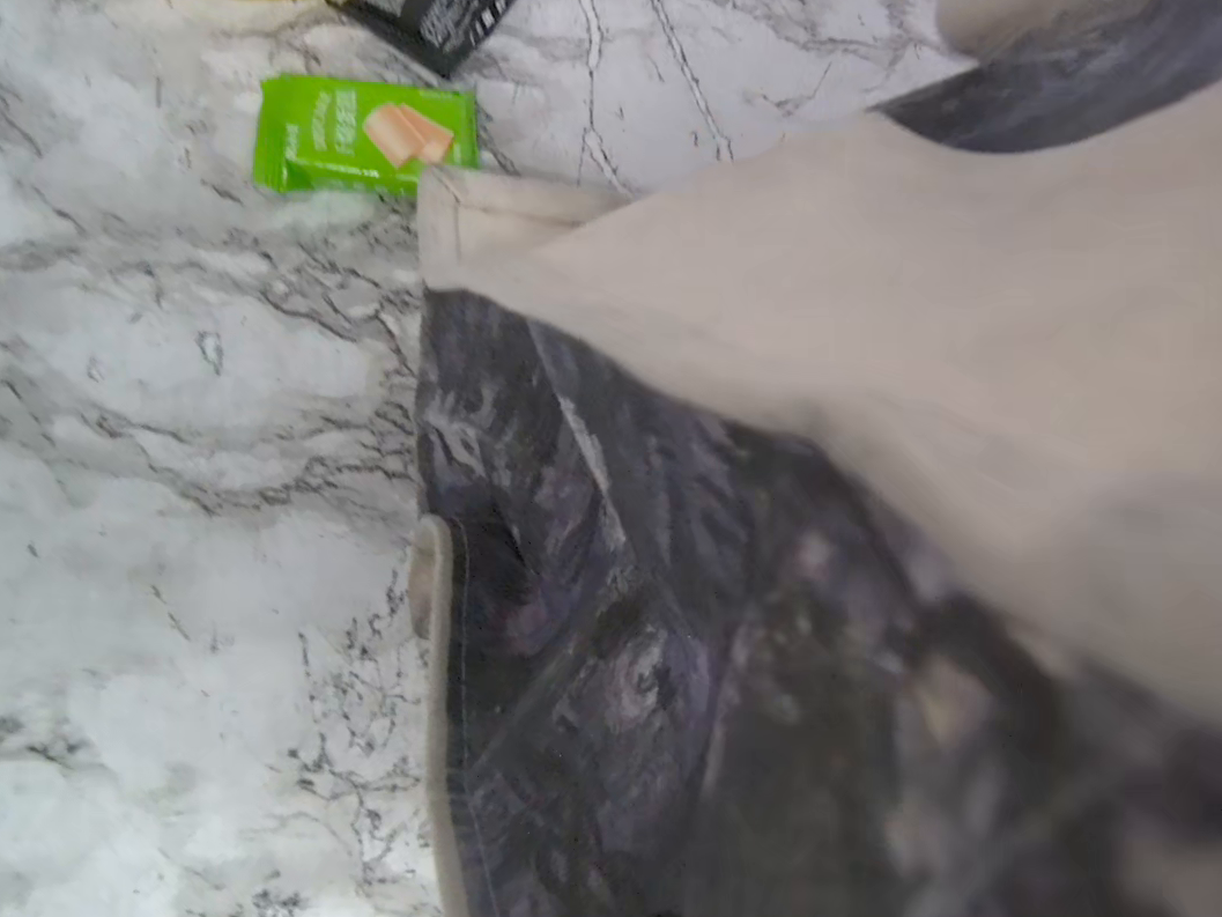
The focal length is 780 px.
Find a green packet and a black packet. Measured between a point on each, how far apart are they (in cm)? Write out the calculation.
Green packet: at (347, 134), depth ≈ 29.1 cm
Black packet: at (431, 4), depth ≈ 30.6 cm
Difference in the image plane ≈ 6.2 cm
Depth difference = 30.6 - 29.1 = 1.5 cm
Total distance = √(difference in the image plane² + depth difference²) = √(6.2² + 1.5²) = 6.4 cm
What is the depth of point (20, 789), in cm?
23.7
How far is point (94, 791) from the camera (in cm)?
24.0
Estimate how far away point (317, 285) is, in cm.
29.1
